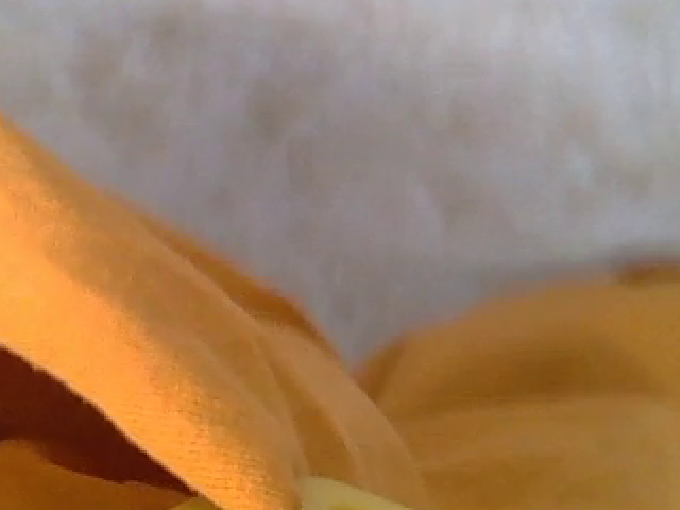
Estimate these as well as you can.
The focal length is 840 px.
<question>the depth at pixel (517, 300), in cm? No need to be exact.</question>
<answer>40</answer>
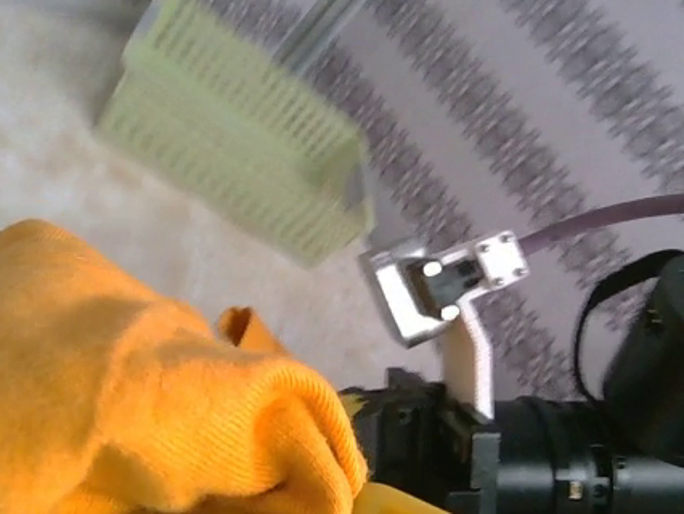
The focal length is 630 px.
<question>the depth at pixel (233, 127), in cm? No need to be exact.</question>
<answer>78</answer>
